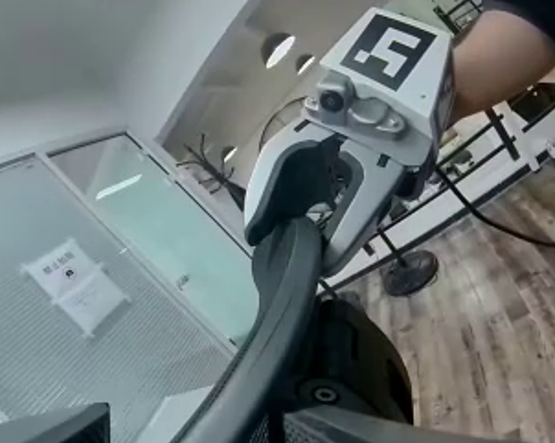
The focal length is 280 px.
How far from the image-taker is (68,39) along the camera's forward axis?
1724 millimetres

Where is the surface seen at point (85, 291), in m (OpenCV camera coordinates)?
(-0.903, 0.320, 1.075)

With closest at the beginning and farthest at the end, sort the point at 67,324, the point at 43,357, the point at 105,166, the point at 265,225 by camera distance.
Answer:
the point at 265,225 → the point at 43,357 → the point at 67,324 → the point at 105,166

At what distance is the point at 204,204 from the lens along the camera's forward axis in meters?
2.169

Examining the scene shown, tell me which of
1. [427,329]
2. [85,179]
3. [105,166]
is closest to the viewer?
[427,329]

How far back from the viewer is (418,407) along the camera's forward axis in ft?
3.269

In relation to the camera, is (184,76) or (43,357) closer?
(43,357)

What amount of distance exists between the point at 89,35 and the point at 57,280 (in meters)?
2.194

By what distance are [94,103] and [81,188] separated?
0.958 metres

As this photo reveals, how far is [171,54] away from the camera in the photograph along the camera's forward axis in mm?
1905

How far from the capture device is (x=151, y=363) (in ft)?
3.704

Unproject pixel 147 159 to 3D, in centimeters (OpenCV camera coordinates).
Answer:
(-101.1, -53.7, 206.8)

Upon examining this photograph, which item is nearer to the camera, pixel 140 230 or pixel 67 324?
pixel 67 324

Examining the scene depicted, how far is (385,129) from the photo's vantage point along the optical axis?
8.03 inches

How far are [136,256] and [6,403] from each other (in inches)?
39.75

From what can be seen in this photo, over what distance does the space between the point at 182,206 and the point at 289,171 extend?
1.970m

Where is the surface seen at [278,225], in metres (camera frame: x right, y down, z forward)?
(0.001, 0.003, 0.227)

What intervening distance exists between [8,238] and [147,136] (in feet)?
4.932

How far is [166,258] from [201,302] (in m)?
0.372

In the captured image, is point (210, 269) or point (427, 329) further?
point (210, 269)

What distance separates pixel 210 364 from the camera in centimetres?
139.4

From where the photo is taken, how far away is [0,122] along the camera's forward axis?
114.7 cm

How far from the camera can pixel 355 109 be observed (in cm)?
21.2
